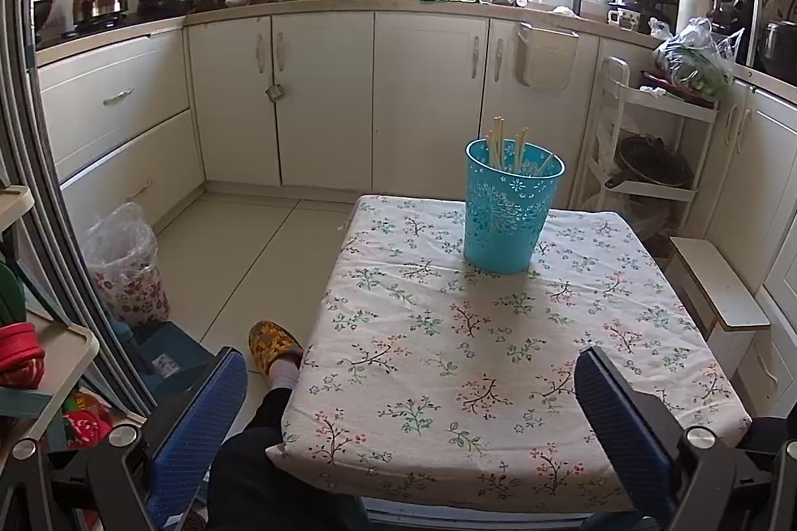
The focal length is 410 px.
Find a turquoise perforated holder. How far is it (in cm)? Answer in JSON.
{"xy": [511, 209], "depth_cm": 49.0}
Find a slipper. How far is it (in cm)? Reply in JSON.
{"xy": [273, 343], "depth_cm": 90.3}
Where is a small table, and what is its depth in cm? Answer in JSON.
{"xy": [411, 441], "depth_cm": 32.9}
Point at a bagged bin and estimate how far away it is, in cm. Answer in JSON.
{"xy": [125, 262], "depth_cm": 80.1}
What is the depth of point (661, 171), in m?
1.110
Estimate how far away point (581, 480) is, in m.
0.296
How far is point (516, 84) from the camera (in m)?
1.218
